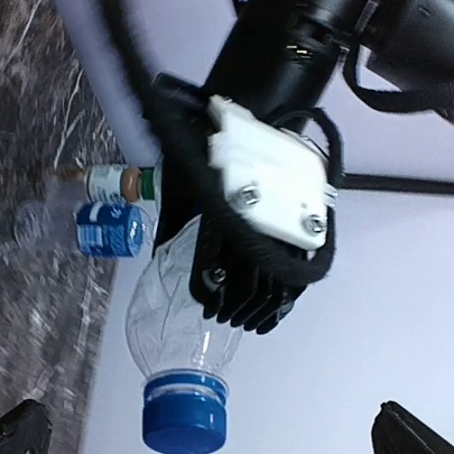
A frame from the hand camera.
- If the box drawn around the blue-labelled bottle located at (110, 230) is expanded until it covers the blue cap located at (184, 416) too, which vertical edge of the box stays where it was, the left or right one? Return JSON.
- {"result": "left"}
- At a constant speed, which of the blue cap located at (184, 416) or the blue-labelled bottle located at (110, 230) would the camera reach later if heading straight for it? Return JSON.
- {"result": "the blue-labelled bottle"}
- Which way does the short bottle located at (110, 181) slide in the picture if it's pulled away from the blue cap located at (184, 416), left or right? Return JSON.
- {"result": "left"}
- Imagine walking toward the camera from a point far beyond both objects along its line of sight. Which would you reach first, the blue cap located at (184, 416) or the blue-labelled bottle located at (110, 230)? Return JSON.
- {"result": "the blue-labelled bottle"}
